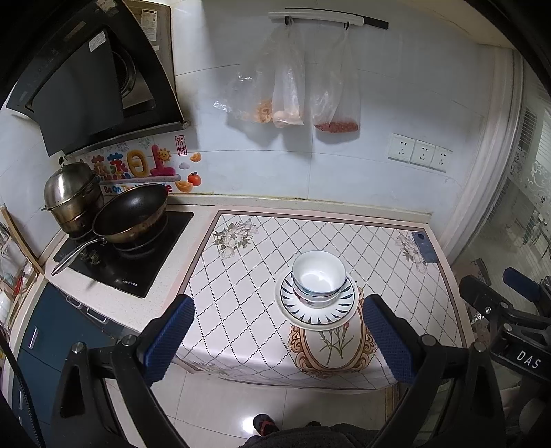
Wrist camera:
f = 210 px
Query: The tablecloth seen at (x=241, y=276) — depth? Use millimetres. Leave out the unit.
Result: 585
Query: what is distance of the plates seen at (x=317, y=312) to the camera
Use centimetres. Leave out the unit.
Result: 47.1
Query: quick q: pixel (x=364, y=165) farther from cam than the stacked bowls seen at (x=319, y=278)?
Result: yes
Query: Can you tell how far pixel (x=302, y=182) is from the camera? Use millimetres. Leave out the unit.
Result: 743
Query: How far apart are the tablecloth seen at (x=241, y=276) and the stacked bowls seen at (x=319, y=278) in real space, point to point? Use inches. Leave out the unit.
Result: 8.7
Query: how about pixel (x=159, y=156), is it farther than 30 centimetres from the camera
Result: yes
